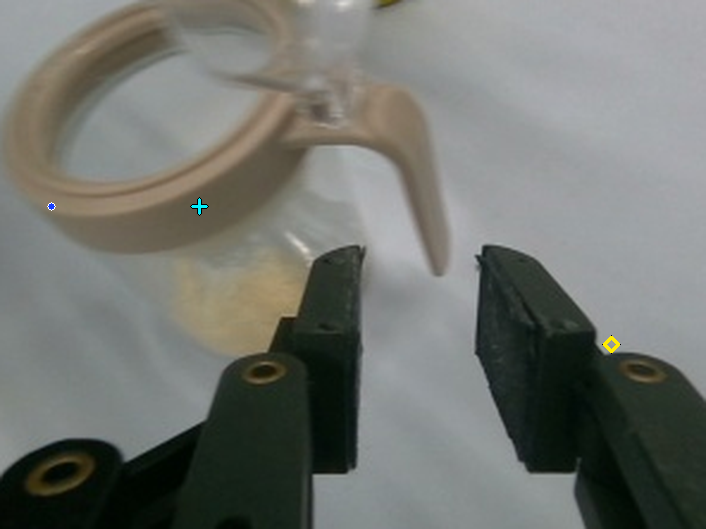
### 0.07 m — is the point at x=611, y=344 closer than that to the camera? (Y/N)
N

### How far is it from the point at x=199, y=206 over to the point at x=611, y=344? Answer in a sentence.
The actual distance between the point at x=199, y=206 and the point at x=611, y=344 is close to 0.133 m.

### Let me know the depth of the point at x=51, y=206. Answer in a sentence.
As far as I can tell, the point at x=51, y=206 is 0.117 m from the camera.

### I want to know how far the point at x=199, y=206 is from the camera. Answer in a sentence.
In this image, the depth of the point at x=199, y=206 is roughly 0.114 m.

